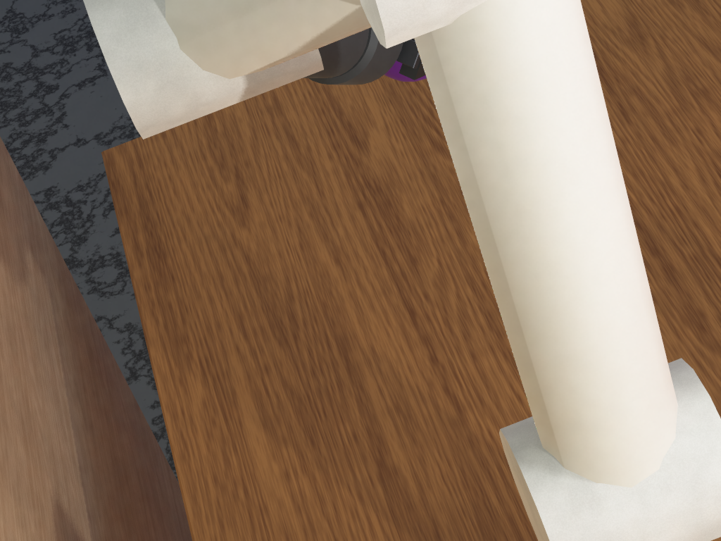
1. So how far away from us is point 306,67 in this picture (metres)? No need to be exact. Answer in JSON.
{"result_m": 1.0}
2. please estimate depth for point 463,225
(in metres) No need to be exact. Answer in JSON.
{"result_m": 1.5}
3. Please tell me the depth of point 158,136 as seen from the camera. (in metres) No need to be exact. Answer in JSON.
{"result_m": 1.7}
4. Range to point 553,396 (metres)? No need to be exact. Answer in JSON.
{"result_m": 0.9}
